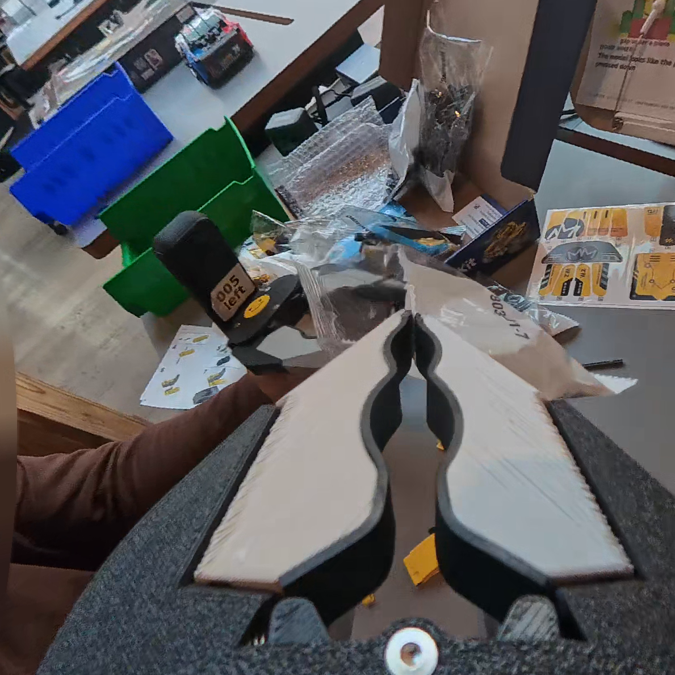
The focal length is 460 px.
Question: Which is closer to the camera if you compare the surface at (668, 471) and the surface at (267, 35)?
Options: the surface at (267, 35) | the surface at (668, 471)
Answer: the surface at (668, 471)

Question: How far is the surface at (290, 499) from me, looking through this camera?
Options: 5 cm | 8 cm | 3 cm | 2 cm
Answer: 8 cm

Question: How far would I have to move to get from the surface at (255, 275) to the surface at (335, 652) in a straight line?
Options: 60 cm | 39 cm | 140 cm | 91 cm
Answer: 60 cm

